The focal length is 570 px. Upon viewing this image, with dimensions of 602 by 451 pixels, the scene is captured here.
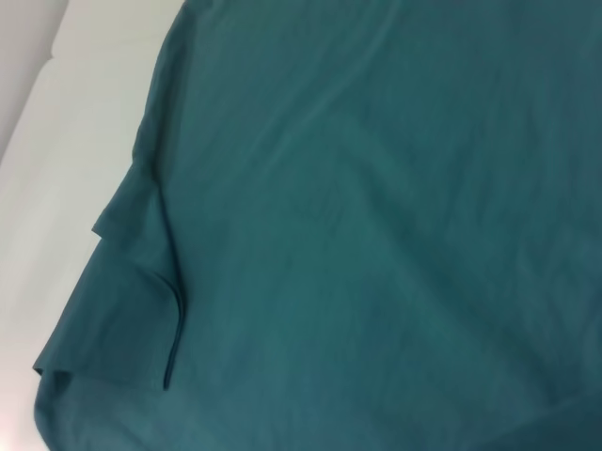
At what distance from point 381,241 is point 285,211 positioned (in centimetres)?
8.6

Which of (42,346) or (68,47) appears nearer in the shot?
(42,346)

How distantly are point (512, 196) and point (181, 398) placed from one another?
0.857ft

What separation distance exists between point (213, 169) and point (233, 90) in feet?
0.239

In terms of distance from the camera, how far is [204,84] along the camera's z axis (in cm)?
51.6

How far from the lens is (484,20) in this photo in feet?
1.147

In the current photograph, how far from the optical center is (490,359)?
280 mm

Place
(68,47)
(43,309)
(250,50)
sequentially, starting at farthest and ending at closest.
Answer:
(68,47)
(43,309)
(250,50)

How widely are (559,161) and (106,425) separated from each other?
369 mm

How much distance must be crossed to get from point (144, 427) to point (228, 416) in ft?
0.272

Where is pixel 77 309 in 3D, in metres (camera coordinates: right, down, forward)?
(-0.195, 0.070, 0.490)

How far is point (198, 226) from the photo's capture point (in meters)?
0.456

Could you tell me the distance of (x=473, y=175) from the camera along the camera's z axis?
32.0 centimetres

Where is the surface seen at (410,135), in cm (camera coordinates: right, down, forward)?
(6.5, -5.7, 35.6)

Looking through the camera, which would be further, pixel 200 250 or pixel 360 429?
pixel 200 250

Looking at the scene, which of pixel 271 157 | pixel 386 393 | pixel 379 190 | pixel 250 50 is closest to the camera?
pixel 386 393

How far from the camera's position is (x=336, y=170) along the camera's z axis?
38.4cm

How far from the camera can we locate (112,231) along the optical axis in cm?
48.4

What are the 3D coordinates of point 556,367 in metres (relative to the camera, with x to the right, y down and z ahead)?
(0.113, 0.063, 0.260)

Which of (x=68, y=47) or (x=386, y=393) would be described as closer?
(x=386, y=393)

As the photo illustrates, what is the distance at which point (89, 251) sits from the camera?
1.790 feet

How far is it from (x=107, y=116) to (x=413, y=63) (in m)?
0.368

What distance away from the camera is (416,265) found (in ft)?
1.061
